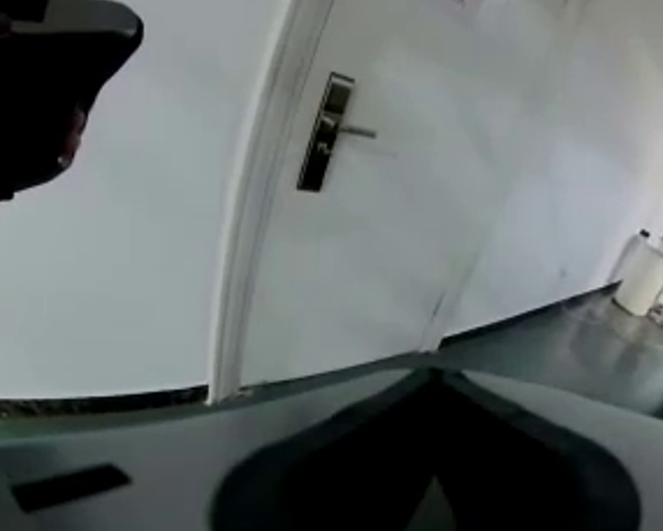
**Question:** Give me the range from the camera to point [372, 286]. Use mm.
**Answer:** The range from the camera to point [372, 286] is 1352 millimetres.

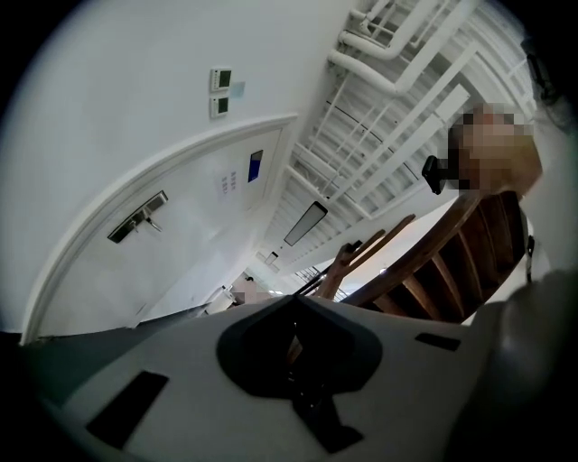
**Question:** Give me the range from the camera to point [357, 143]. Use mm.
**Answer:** The range from the camera to point [357, 143] is 1058 millimetres.

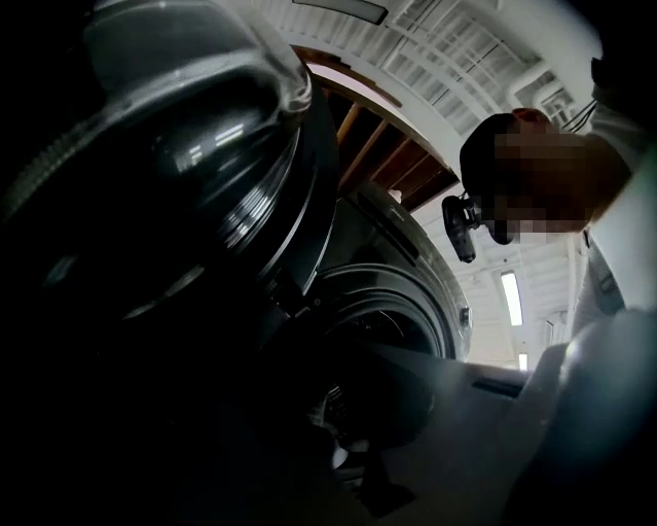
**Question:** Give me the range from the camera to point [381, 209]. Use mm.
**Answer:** The range from the camera to point [381, 209] is 316 millimetres.

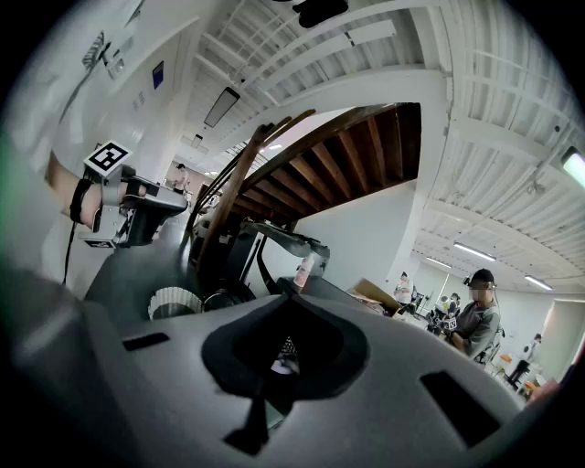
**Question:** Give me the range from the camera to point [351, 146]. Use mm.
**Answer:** The range from the camera to point [351, 146] is 1238 millimetres.

